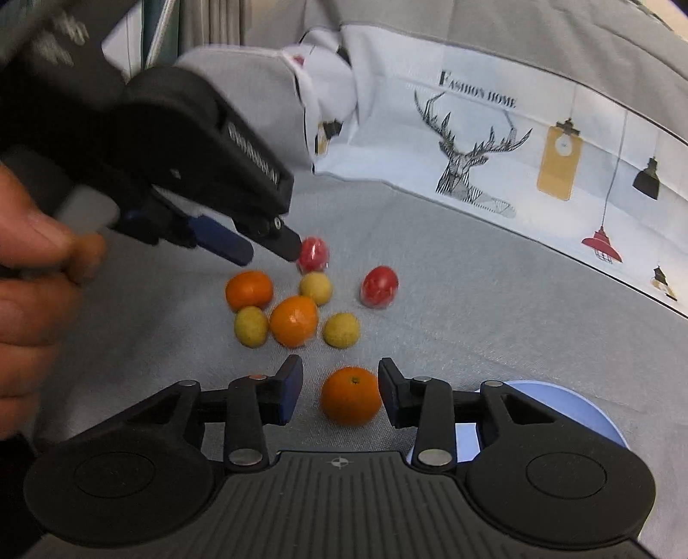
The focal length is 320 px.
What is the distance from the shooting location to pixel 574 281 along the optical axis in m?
0.307

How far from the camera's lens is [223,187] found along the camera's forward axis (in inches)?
4.39

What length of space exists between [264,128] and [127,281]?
0.218 metres

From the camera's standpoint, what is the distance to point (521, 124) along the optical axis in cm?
38.9

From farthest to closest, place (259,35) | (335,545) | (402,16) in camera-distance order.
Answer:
(259,35) → (402,16) → (335,545)

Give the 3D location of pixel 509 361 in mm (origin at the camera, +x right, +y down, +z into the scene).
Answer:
(138, 60, 233)

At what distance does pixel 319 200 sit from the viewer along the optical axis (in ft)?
1.230

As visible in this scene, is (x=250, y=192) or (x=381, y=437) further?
(x=381, y=437)

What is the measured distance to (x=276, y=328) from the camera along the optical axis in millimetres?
223

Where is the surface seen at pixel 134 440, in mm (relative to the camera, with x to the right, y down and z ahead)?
(-44, 33, 53)

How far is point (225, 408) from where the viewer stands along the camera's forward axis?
0.085 meters

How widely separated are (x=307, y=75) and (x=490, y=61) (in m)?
0.285

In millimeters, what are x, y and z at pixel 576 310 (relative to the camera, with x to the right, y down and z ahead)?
(251, 23, 274)

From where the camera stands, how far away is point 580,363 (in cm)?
22.8

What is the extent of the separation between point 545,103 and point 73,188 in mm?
550

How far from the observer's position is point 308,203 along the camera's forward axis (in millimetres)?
366

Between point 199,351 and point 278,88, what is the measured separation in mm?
308

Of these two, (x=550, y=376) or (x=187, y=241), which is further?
(x=550, y=376)

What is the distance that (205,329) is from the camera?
240 millimetres

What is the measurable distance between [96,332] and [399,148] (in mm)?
471

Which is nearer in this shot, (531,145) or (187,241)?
(187,241)

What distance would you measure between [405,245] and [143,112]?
11.40 inches

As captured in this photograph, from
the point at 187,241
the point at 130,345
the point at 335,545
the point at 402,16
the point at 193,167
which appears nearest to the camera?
the point at 335,545
